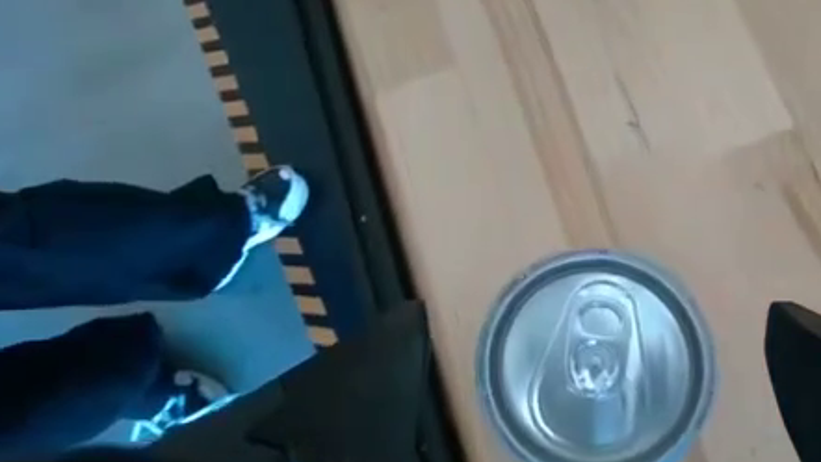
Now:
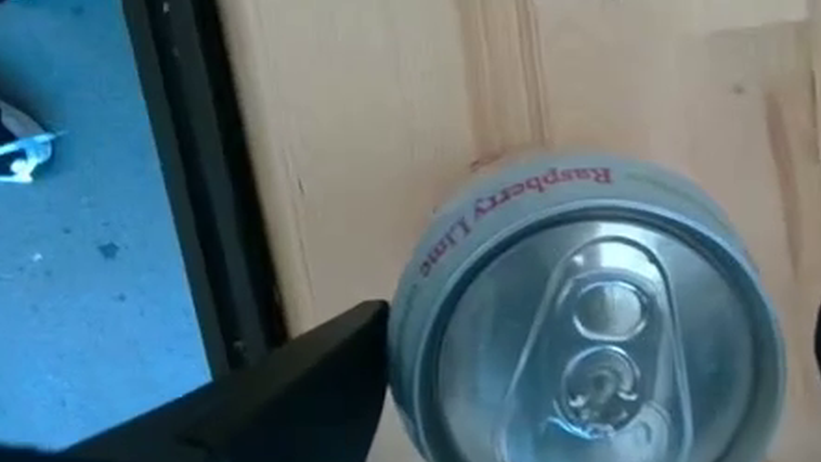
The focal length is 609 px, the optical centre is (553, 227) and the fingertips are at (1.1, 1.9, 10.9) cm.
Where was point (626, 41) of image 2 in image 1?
[665, 171]
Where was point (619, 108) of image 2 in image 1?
[671, 216]
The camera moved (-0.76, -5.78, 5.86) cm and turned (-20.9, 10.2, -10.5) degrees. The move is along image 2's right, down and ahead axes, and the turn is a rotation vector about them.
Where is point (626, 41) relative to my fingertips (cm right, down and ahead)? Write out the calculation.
In image 1: (665, 171)
Lens distortion: small
Corrected for the turn = (665, 171) rotated by (20.9, -10.2, 10.5) degrees = (591, -54)
Parallax in y = -54 - 41 = -95 px
Pixels from centre = -54 - 227 = -281 px
Depth = (focal length * move down - pixels from centre * move ahead) / parallax = (609 * (-5.78) - (-281) * 5.86) / (-95) = (-3520.02 - (-1646.66)) / (-95) = -1873.36 / (-95) = 19.7 cm
Right of the camera = (x - centre x) * depth / focal length = (626 - 553) * 19.7 / 609 = 2.4 cm
Down from the camera = (y - centre y) * depth / focal length = (41 - 227) * 19.7 / 609 = -6.0 cm
From the fingertips = (right, down, depth) - fingertips = (2.4, -6.0, 19.7) - (1.1, 1.9, 10.9) = (1.3, -7.9, 8.8) cm
Between the fingers? no
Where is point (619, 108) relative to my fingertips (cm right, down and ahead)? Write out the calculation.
In image 1: (671, 216)
Lens distortion: small
Corrected for the turn = (671, 216) rotated by (20.9, -10.2, 10.5) degrees = (586, -1)
Parallax in y = -1 - 108 = -109 px
Pixels from centre = -1 - 227 = -228 px
Depth = (focal length * move down - pixels from centre * move ahead) / parallax = (609 * (-5.78) - (-228) * 5.86) / (-109) = (-3520.02 - (-1336.08)) / (-109) = -2183.94 / (-109) = 20.0 cm
Right of the camera = (x - centre x) * depth / focal length = (619 - 553) * 20.0 / 609 = 2.2 cm
Down from the camera = (y - centre y) * depth / focal length = (108 - 227) * 20.0 / 609 = -3.9 cm
From the fingertips = (right, down, depth) - fingertips = (2.2, -3.9, 20.0) - (1.1, 1.9, 10.9) = (1.1, -5.8, 9.1) cm
Between the fingers? no
